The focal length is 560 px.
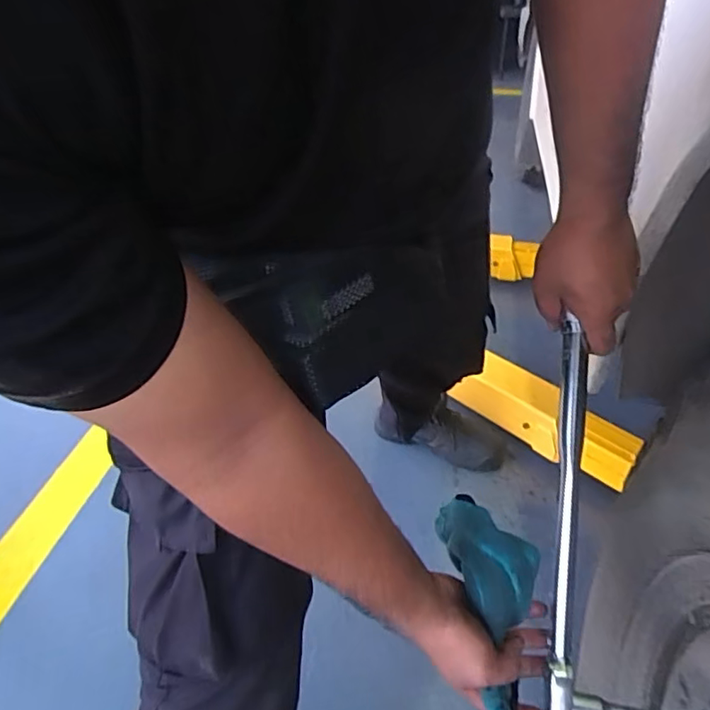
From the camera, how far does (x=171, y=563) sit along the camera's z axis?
0.426 m

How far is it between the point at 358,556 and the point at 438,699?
554mm

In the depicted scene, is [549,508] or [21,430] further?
[21,430]

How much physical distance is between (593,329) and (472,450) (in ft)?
2.351

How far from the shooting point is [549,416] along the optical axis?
3.686 feet

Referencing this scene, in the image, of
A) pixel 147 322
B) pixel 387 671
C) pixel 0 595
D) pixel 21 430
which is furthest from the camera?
pixel 21 430

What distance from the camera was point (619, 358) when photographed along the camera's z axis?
0.688m

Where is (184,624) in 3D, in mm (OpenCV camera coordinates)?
(-128, 203, 415)

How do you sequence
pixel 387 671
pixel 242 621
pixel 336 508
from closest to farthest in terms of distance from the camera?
pixel 336 508, pixel 242 621, pixel 387 671

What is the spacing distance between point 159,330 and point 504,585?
37.1 centimetres

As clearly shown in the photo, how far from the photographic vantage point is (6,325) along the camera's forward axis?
0.213m

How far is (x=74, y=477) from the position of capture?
113.1cm

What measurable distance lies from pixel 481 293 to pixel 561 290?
17.6cm

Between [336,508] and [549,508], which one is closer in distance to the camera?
[336,508]

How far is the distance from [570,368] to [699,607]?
242mm

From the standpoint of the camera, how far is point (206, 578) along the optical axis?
0.408m

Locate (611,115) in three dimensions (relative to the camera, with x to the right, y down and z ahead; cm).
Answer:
(18.3, -17.0, 40.6)

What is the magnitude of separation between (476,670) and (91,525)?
2.936 feet

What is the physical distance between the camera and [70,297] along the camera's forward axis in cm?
22.3

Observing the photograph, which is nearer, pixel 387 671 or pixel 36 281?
pixel 36 281

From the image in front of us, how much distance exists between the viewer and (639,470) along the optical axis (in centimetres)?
62.6

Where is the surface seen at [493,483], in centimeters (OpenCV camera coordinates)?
(28.7, 26.6, 115.5)

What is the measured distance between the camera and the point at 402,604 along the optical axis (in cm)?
42.8
